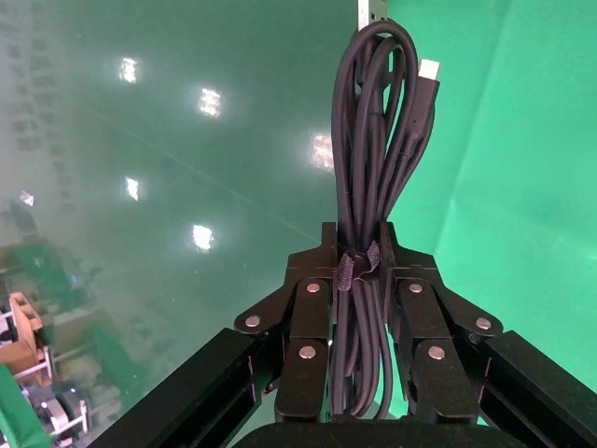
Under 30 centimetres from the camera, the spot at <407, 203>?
No.

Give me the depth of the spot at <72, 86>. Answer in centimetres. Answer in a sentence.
The spot at <72, 86> appears at a camera distance of 79.2 centimetres.

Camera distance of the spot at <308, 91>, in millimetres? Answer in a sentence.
In this image, the depth of the spot at <308, 91> is roughly 432 millimetres.

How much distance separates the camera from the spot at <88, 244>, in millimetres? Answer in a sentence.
The z-distance from the camera to the spot at <88, 244> is 972 millimetres.

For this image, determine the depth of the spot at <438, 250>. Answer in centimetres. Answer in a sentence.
The camera sees the spot at <438, 250> at a depth of 38.5 centimetres.

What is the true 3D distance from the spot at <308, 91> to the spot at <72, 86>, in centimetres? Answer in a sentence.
Measured point to point, the spot at <308, 91> and the spot at <72, 86> are 57.1 centimetres apart.

